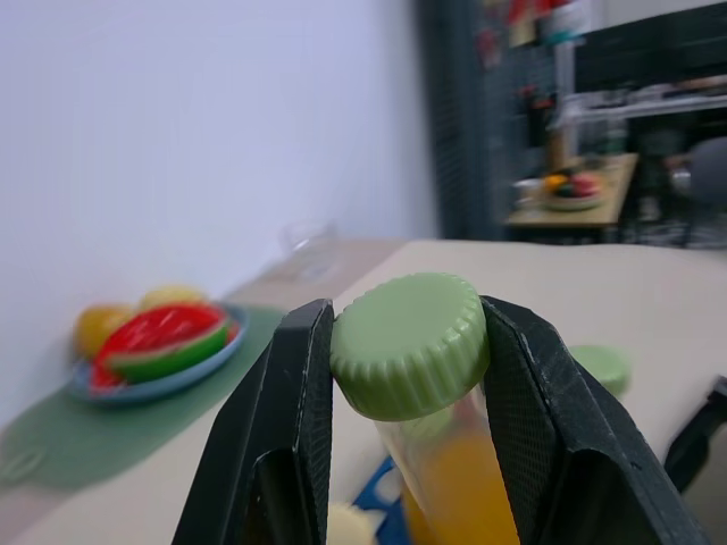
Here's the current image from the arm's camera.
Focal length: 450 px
**Question:** Point to a green cap.
**Answer:** <411, 342>

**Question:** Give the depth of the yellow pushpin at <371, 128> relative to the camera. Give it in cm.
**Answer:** I can't tell, because I don't see any yellow pushpin.

**Question:** I want to know how far pixel <99, 379> is from the camera. Give it in cm.
**Answer:** Measured from the camera, pixel <99, 379> is 45.9 centimeters away.

